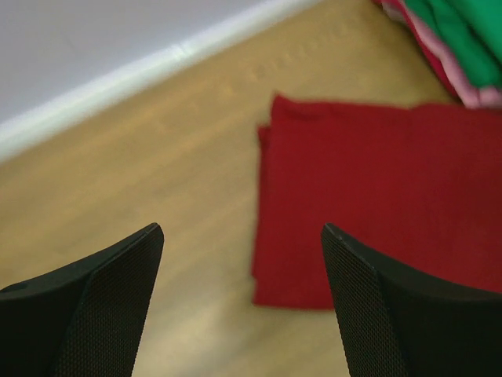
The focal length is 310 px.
Lateral offset direction of the cloth at column 406, row 180 relative to the TCP: left or right?
Right.
how far forward along the approach axis is the cloth at column 406, row 180 relative to the finger tips
Approximately 13.2 cm.
